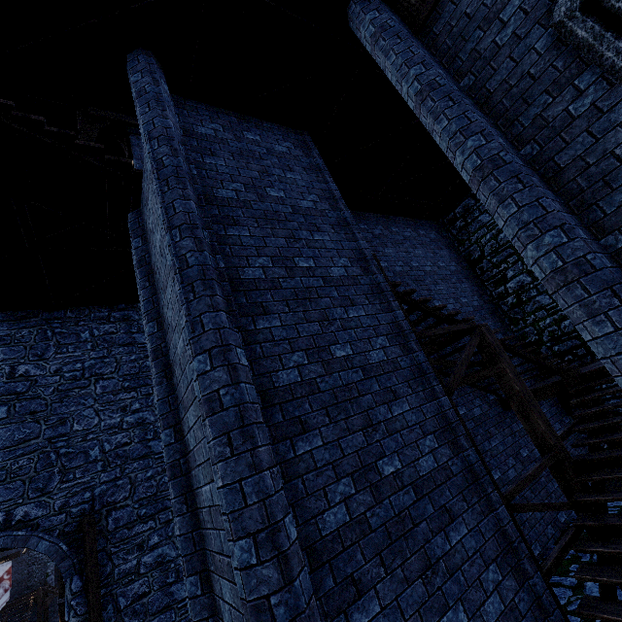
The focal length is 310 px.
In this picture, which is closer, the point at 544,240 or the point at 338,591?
the point at 338,591

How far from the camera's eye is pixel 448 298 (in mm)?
10094

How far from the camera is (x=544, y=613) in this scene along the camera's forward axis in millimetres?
3645

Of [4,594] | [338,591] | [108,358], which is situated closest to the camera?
[338,591]

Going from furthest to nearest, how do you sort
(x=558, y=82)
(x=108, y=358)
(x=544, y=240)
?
(x=108, y=358) → (x=558, y=82) → (x=544, y=240)

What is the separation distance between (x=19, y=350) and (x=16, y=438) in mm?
2366

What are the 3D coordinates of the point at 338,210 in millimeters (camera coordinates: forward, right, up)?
(6020, 536, 1947)

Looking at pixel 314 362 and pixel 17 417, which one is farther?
pixel 17 417

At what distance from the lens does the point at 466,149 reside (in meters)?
3.82

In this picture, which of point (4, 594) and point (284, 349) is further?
point (4, 594)

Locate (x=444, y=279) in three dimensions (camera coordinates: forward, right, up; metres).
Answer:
(10.62, 4.56, 1.08)

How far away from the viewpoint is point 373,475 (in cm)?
354

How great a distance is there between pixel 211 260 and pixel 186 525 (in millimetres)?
2879

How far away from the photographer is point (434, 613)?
309 cm

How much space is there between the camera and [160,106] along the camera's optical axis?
4.28 m

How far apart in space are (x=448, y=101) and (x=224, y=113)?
4.05 meters

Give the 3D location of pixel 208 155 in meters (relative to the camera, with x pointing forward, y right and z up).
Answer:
(5.05, -1.67, 2.52)

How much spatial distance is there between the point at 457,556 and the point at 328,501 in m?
1.72

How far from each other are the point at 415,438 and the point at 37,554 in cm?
4079

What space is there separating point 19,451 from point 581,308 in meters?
11.2

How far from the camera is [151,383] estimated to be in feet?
31.5

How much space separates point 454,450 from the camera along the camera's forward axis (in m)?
4.28

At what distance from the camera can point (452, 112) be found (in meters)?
3.96
